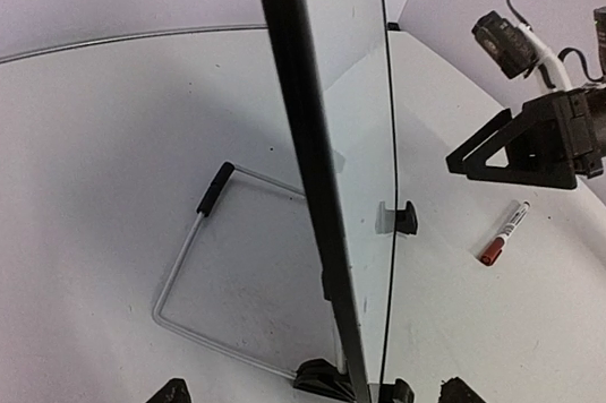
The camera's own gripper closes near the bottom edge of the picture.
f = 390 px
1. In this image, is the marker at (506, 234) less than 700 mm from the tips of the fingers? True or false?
True.
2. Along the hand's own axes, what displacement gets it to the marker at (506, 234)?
Right by 196 mm, then down by 104 mm, then forward by 261 mm.
